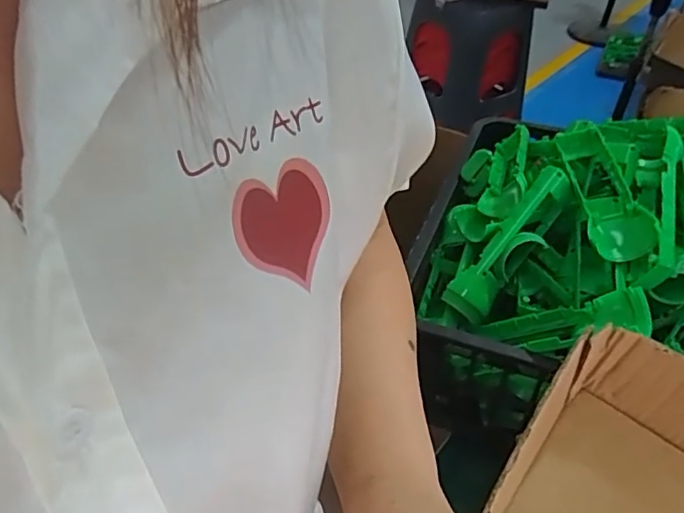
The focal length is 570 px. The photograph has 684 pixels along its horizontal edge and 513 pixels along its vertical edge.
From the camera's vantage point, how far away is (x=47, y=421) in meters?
0.156

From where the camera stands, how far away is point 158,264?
17.5 cm

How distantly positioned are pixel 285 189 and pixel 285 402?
0.262 feet

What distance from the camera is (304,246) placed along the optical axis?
21.9 centimetres

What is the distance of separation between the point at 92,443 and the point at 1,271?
0.057m

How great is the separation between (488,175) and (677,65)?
315mm

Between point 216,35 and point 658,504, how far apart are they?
410 millimetres

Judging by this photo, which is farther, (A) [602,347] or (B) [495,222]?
(B) [495,222]

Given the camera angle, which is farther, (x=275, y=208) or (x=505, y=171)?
(x=505, y=171)

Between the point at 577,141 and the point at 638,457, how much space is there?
31.2 cm

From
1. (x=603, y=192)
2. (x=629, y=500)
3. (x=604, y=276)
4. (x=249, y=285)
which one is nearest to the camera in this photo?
(x=249, y=285)

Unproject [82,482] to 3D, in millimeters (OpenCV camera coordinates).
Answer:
(-75, 65, 164)

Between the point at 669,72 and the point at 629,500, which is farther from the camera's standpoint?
the point at 669,72

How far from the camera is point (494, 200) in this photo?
58.4cm

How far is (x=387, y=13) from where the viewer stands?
0.259 m

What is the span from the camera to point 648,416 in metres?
0.419

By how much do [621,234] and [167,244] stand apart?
421 mm

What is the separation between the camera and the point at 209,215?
0.185m

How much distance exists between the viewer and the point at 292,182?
0.215 meters

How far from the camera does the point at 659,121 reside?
23.79 inches

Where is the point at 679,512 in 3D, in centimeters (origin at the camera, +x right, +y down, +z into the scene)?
(23.0, 17.4, 39.0)

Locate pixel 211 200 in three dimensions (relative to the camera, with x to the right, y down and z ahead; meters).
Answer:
(-0.043, -0.018, 0.185)

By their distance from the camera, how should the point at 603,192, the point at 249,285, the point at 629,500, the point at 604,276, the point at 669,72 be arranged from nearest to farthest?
the point at 249,285, the point at 629,500, the point at 604,276, the point at 603,192, the point at 669,72
